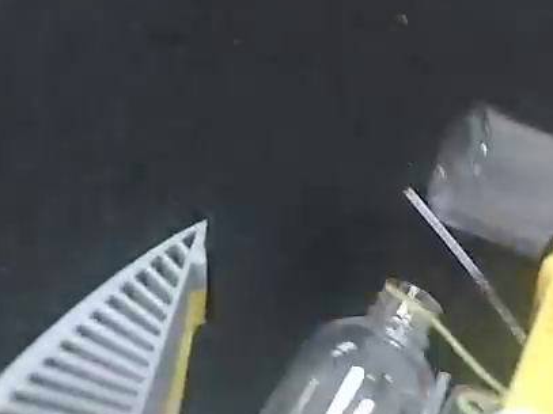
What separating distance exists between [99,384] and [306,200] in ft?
0.44

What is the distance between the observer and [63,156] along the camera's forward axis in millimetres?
211

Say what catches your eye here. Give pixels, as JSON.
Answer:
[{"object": "uncapped clear bottle", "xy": [347, 398]}]

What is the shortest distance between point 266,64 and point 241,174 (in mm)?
45

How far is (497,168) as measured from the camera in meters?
0.19

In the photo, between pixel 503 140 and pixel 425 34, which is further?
pixel 425 34

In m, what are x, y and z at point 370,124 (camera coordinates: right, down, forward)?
(0.035, -0.031, 0.230)

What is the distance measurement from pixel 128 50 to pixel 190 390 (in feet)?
0.40

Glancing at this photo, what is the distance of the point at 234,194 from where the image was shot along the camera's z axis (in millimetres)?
215

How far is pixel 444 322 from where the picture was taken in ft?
0.70

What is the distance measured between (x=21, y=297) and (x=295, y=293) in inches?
3.41

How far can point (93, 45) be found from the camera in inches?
8.80

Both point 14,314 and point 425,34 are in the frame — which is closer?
point 14,314

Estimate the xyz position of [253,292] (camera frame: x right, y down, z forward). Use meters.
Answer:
(-0.008, 0.028, 0.207)

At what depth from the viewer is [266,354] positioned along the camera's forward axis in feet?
0.66

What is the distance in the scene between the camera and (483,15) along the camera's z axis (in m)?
0.25

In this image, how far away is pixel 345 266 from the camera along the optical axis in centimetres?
21.3
